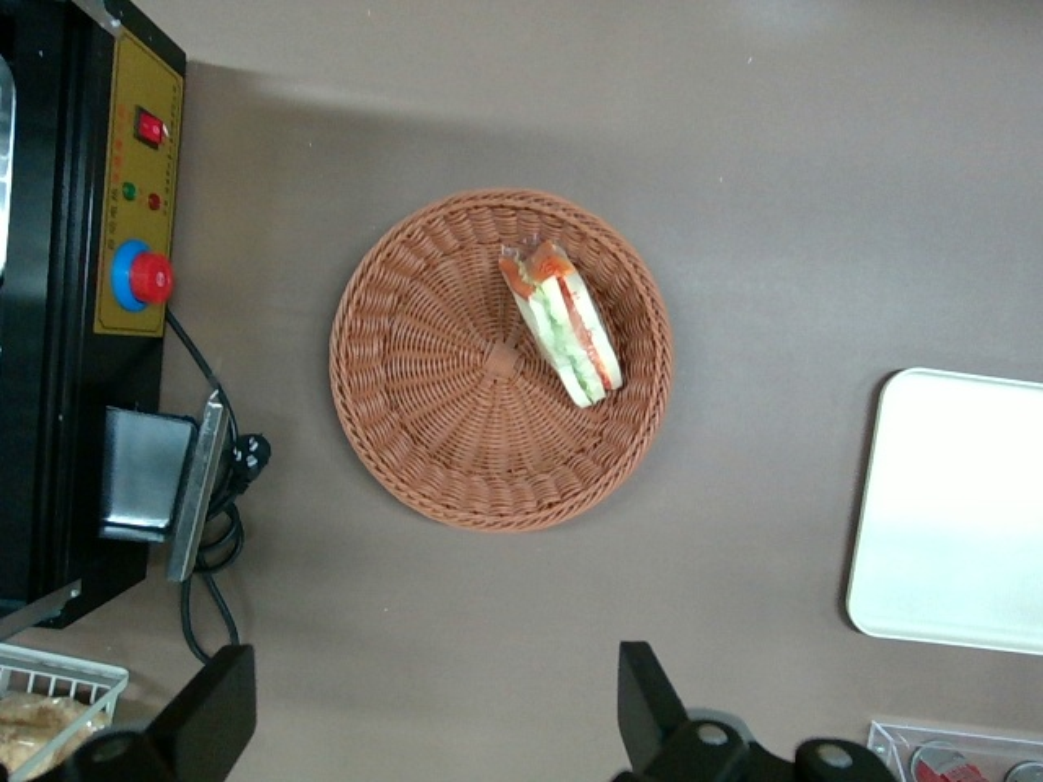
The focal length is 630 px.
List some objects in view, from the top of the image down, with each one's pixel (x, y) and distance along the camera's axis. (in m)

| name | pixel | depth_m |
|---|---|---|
| wrapped sandwich | [553, 298] | 0.468 |
| round wicker basket | [440, 388] | 0.576 |
| white rectangular tray | [949, 546] | 0.612 |
| white plastic basket | [98, 686] | 0.585 |
| clear plastic container | [994, 755] | 0.628 |

